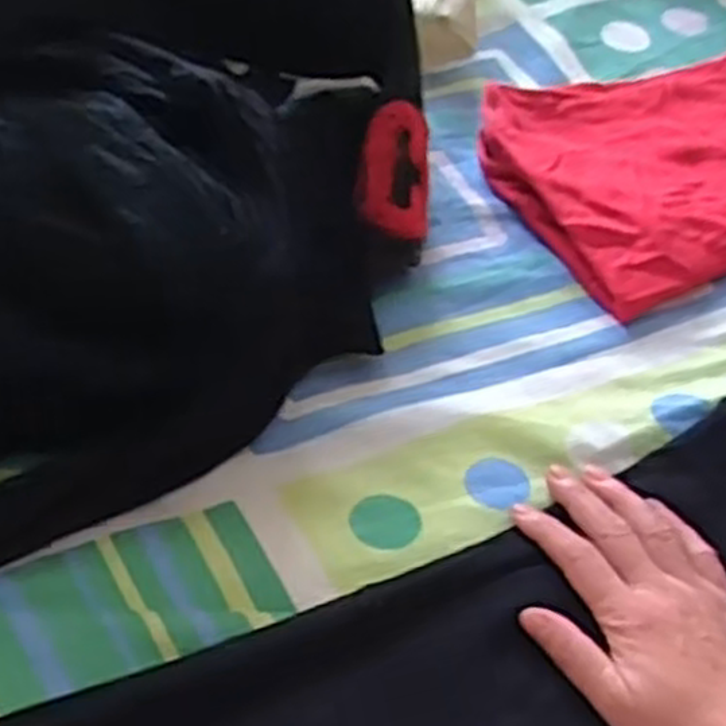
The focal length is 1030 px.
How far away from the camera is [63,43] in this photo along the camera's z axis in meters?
0.50

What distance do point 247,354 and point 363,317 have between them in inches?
3.63

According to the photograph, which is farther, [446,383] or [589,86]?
[589,86]

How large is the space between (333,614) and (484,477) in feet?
0.40

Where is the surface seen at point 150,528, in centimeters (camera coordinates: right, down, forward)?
(-10.2, 8.1, 49.9)

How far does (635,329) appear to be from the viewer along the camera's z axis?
602 mm

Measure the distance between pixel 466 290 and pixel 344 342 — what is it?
97 millimetres

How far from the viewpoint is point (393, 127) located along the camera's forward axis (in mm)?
585

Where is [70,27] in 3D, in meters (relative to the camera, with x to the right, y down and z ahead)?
(-0.130, -0.147, 0.501)

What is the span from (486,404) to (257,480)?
0.13 metres

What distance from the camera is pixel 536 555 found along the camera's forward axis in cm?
49.8

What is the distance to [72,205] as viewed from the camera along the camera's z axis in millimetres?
442

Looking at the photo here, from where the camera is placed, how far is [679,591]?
1.563 feet

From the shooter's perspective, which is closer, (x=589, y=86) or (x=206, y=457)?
(x=206, y=457)

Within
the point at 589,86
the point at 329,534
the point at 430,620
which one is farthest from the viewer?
the point at 589,86

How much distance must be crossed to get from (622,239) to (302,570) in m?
0.28

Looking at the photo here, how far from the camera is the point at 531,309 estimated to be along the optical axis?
61.1 centimetres

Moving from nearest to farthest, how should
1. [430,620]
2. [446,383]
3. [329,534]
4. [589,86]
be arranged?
1. [430,620]
2. [329,534]
3. [446,383]
4. [589,86]

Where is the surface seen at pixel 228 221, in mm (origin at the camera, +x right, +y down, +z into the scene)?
(-59, -60, 477)

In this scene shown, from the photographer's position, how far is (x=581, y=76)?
29.41 inches

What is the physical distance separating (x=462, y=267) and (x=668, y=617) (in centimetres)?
25.7

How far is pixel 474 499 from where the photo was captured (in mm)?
523
